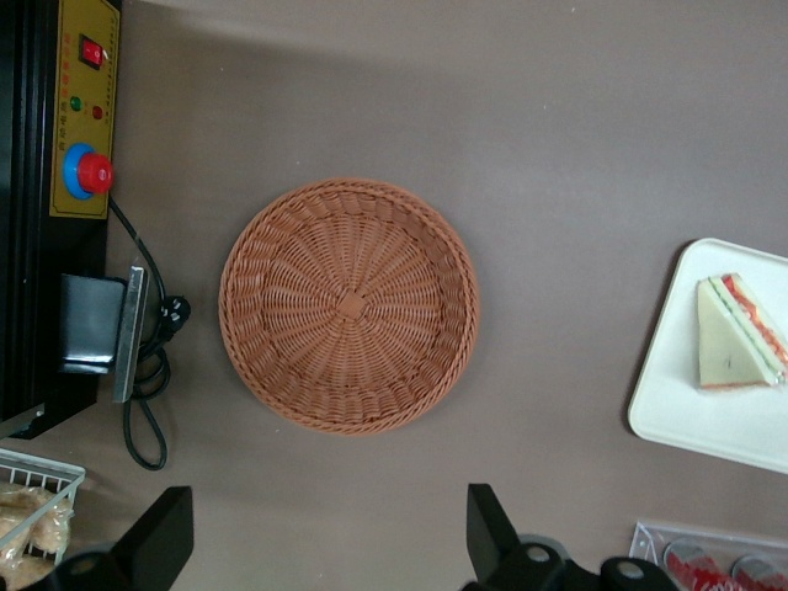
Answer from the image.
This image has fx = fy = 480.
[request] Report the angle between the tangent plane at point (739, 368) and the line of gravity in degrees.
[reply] 7
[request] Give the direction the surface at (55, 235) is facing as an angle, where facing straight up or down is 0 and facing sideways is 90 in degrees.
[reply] 89
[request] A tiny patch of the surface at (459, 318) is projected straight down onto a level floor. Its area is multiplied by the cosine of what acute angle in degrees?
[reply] 60
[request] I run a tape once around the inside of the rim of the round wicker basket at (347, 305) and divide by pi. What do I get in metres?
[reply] 0.27
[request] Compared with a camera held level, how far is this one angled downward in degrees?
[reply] 83
